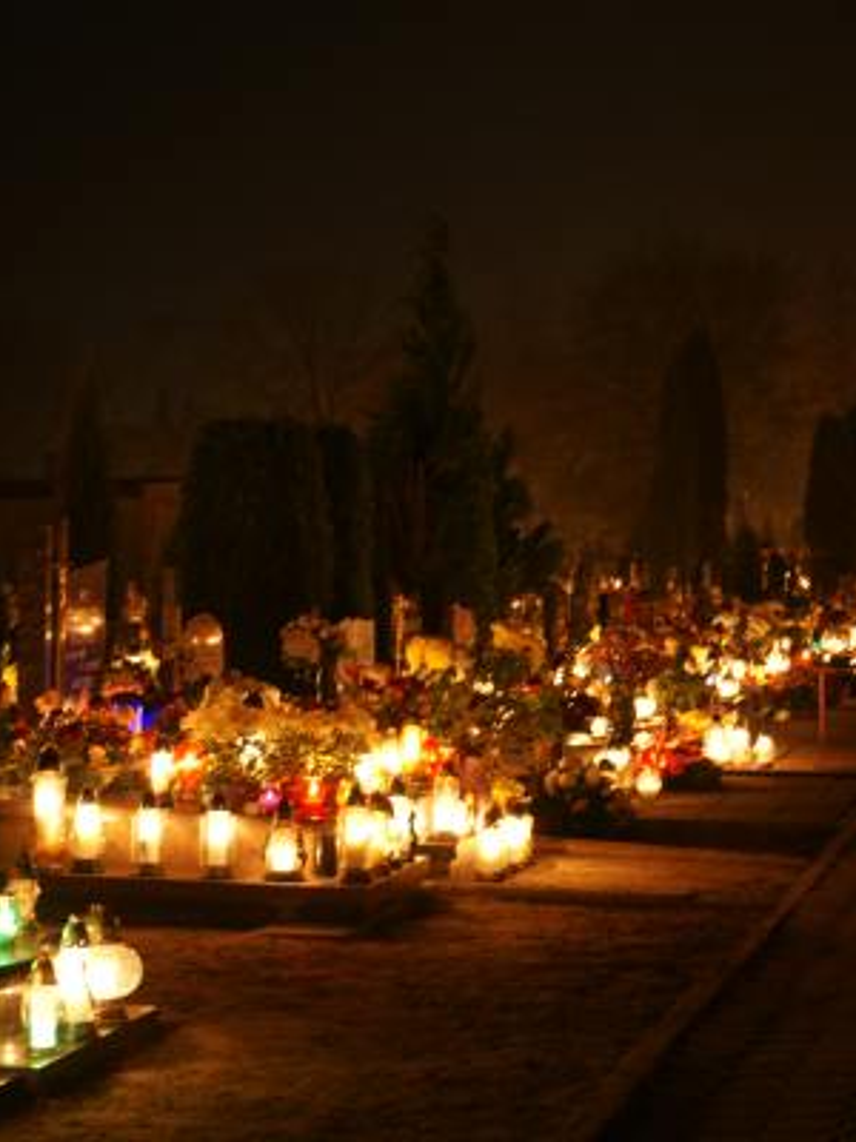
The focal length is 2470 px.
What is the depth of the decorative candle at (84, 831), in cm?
990.0
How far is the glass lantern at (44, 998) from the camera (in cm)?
627.0
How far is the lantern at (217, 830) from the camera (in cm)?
896.3
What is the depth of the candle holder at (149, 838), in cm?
990.0
